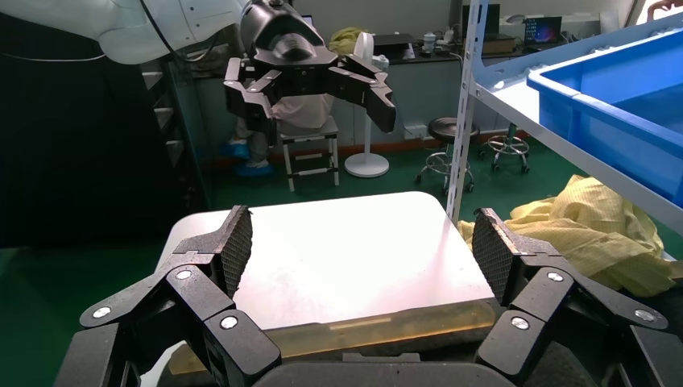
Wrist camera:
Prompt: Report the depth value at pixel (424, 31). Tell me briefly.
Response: Approximately 296.2 centimetres.

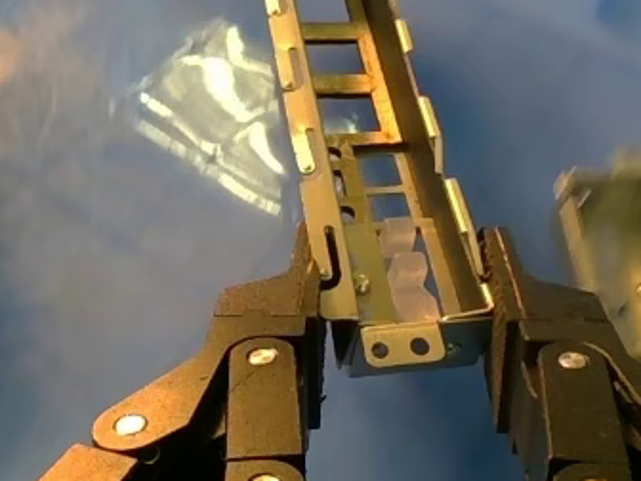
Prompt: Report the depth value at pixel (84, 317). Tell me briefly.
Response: Approximately 18.2 centimetres.

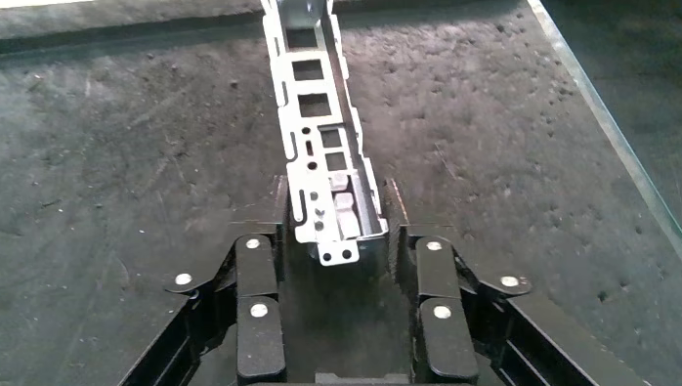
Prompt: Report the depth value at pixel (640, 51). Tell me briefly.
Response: Approximately 36.3 centimetres.

